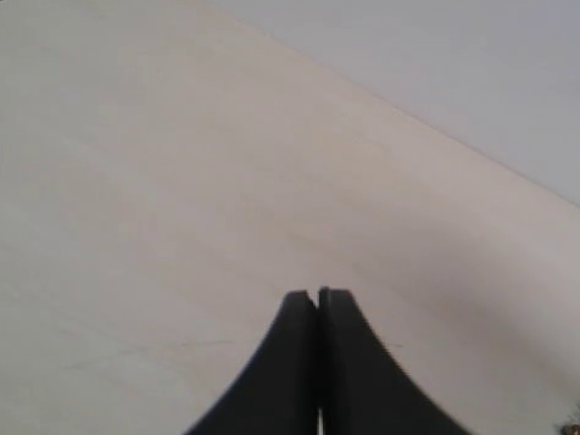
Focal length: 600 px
The distance between the lens and point (386, 314) is 40.2 cm.
The camera sees point (32, 137) at a depth of 39.7 cm.
Point (232, 166) is at a depth of 45.4 cm.
distance from point (32, 137) to point (386, 314) is roughly 26.0 cm
Point (513, 11) has a depth from the camera of 53.0 cm.
In camera coordinates, point (530, 61) has a depth of 55.4 cm.
distance from point (530, 61) to point (513, 11) is roughly 5.2 cm
